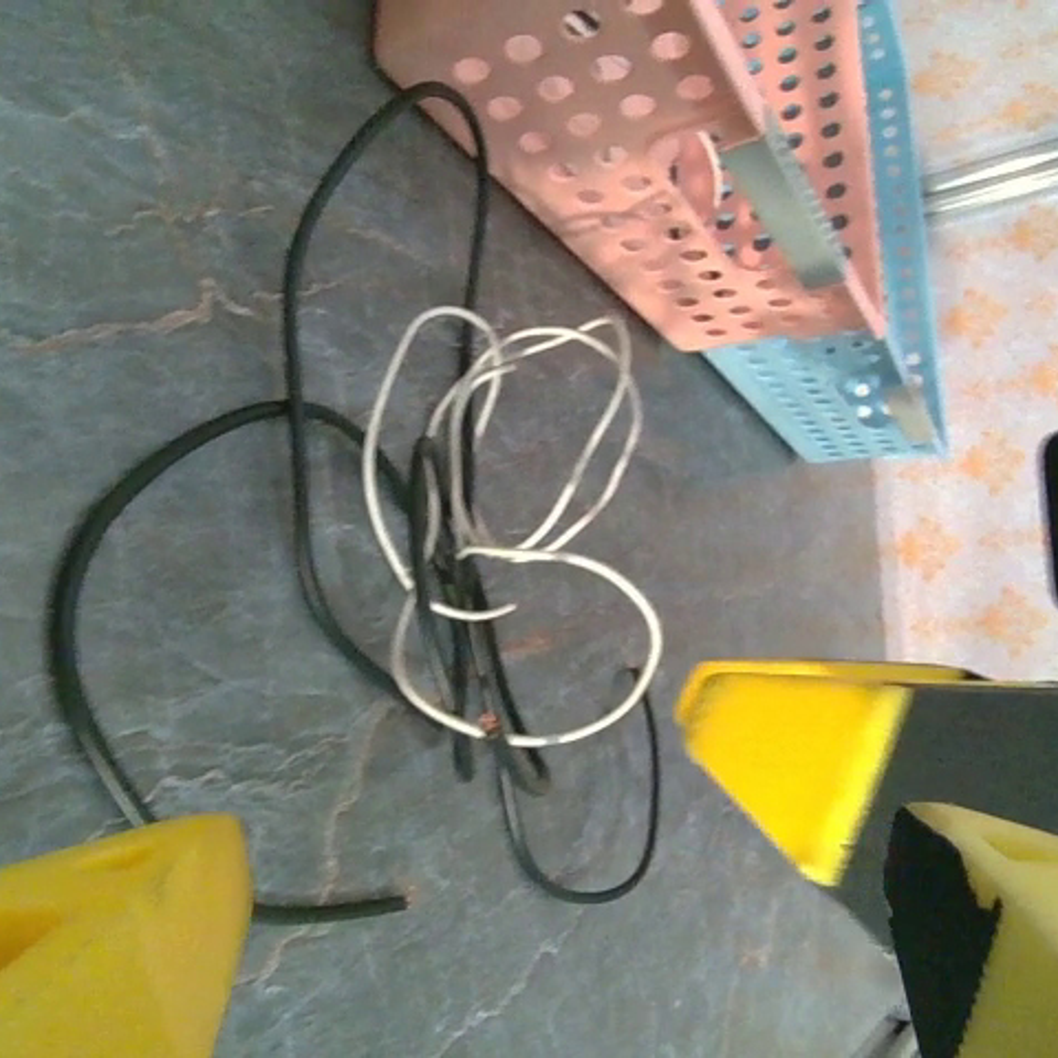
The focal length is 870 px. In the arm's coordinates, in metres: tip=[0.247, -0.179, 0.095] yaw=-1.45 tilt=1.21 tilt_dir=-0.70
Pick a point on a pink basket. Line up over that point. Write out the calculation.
Pink basket: at (613, 104)
Going straight down, the gripper lands at: (88, 824)
Gap right in the picture ≈ 0.083 m
Gap up in the picture ≈ 0.168 m
Picture right, in the arm's axes = (cos(yaw), sin(yaw)) = (cos(-1.45), sin(-1.45)) = (0.121, -0.993)
Picture up, in the arm's axes = (-sin(yaw), cos(yaw)) = (0.993, 0.121)
Move = gap right × picture right + gap up × picture up = 0.083 × (0.121, -0.993) + 0.168 × (0.993, 0.121) = (0.177, -0.062) m
Target = tip + move = (0.247, -0.179) + (0.177, -0.062) = (0.424, -0.241) m
Length of the move = √(0.177² + (-0.062)²) = 0.188 m
Lined up to begin with (within 0.02 m)? 0.188 ≥ 0.02, so no
